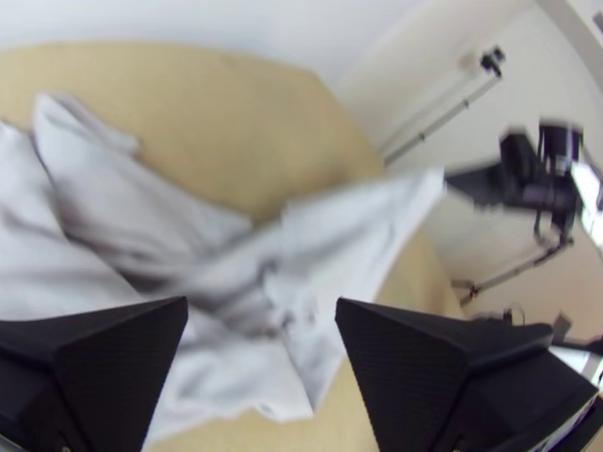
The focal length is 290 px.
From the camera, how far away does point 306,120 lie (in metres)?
0.516

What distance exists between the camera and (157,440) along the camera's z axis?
0.150 m

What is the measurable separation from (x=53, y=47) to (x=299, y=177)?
411mm

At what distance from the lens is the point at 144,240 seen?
0.203 m

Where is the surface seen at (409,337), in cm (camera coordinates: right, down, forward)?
(2.8, 2.8, 6.6)

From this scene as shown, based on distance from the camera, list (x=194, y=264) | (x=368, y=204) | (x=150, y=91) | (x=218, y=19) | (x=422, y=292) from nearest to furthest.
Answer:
(x=194, y=264) < (x=368, y=204) < (x=150, y=91) < (x=218, y=19) < (x=422, y=292)

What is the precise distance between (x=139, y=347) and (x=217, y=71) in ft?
1.509

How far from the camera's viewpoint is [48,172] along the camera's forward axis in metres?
0.163

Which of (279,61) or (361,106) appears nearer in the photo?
(279,61)

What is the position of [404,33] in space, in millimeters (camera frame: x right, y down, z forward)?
(379, -657, 794)

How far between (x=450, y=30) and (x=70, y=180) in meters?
1.387

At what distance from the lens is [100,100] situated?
246 mm

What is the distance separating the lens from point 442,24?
2.738ft

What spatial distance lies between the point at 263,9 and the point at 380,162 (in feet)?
1.401

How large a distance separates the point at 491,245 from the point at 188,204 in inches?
75.13

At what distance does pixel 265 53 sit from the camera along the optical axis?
580mm

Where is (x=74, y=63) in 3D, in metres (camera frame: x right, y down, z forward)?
(-0.277, -0.212, 0.236)

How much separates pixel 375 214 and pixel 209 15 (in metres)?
0.443

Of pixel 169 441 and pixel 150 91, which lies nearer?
pixel 169 441

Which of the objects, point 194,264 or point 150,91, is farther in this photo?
point 150,91

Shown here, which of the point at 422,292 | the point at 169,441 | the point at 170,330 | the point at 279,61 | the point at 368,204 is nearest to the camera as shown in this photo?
the point at 170,330

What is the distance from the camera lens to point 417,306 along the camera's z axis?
0.476 m

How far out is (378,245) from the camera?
0.810ft
